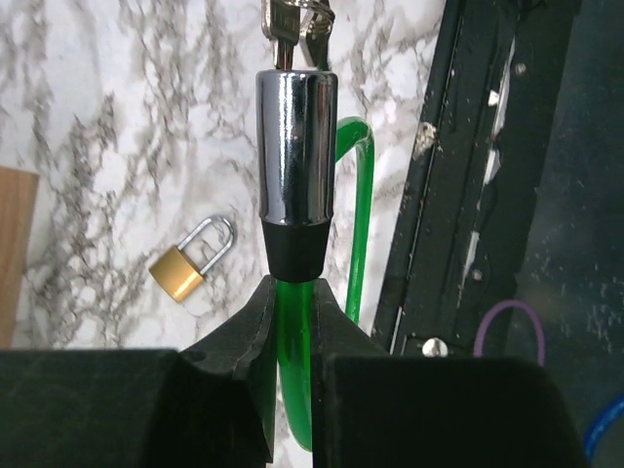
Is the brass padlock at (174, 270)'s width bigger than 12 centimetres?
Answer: No
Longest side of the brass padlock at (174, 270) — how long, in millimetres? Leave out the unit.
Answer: 112
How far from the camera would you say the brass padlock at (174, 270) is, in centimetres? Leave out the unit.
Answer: 45.7
